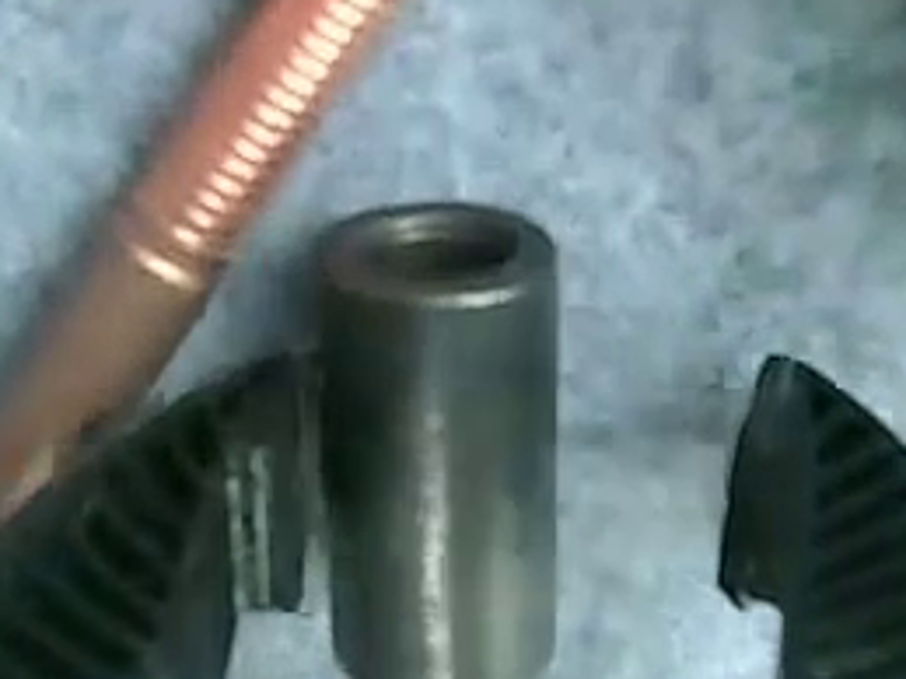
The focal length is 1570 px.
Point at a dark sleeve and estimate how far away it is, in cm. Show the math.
Pixel: (432, 463)
Opposite edges: (323, 455), (554, 455)
Span in pixels = 554 - 323 = 231 px
True span ~ 1.6 cm
Distance = focal length * true span / span in pixels = 1570 * 1.6 / 231 = 10.9 cm
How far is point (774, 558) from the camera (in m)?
0.107
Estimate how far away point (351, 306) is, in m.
0.107
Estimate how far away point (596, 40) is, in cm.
11.8
